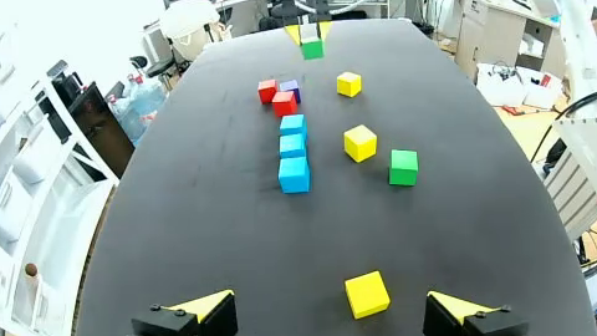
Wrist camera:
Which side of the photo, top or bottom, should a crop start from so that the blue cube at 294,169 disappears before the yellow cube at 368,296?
Top.

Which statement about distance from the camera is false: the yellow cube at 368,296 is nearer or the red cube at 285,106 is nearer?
The red cube is nearer.

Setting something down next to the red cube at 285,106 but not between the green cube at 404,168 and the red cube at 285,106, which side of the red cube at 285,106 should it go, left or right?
Left.

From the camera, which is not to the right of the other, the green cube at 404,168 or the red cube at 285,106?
The red cube.

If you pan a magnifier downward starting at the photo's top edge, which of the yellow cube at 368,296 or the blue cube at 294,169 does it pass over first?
The blue cube.

